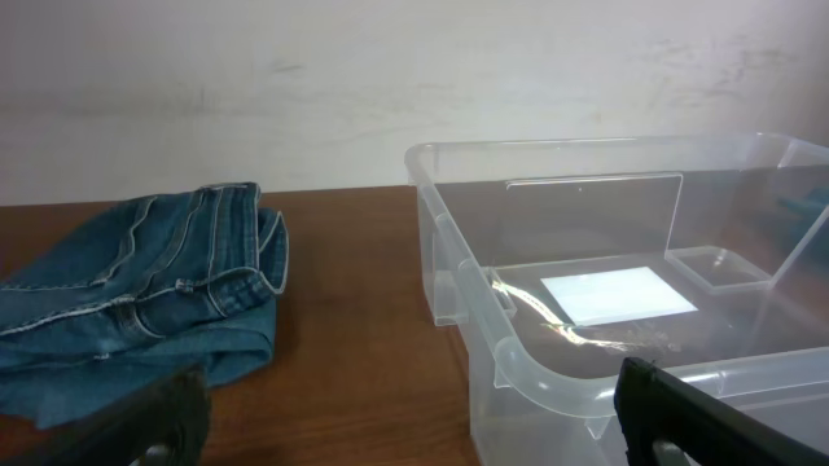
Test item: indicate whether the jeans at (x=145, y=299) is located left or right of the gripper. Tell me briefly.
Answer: From what I can see, left.
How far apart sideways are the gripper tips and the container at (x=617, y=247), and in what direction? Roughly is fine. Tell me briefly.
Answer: Looks like 22 centimetres to the right.
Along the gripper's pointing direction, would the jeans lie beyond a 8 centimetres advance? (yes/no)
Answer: Yes
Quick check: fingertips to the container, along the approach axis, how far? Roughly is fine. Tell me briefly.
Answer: Around 33 centimetres forward.
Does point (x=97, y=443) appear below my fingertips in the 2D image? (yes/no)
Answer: Yes.
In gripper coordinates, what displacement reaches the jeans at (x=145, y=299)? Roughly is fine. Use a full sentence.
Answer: Shift 18 centimetres to the left, 9 centimetres down and 17 centimetres forward.
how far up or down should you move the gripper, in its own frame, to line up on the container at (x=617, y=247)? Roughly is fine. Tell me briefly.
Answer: Move the gripper 14 centimetres down.
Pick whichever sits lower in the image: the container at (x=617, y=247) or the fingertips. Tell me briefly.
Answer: In the image, the fingertips appear lower than the container at (x=617, y=247).
